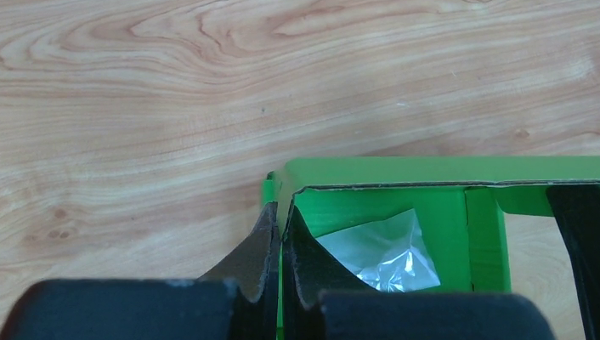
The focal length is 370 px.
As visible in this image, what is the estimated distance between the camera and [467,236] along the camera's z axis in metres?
0.215

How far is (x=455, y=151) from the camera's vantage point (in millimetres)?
229

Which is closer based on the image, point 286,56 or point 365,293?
point 365,293

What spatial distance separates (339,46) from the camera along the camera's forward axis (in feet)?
0.738

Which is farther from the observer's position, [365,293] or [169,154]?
[169,154]

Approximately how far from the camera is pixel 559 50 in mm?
249

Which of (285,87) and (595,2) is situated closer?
(285,87)

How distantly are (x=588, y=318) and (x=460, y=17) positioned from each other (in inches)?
7.28

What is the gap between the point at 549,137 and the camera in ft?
0.788

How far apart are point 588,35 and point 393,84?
146 mm

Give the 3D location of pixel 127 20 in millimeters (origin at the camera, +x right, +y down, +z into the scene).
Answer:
(-100, -86, 207)

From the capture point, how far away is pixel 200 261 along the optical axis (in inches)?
7.74

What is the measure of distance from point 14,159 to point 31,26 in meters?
0.076

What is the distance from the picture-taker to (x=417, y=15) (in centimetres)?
23.6

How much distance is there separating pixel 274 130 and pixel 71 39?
125mm

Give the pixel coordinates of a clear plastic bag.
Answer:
(381,255)

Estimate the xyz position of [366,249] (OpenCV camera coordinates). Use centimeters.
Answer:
(3.7, 4.4, 20.6)

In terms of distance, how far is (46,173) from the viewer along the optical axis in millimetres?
189
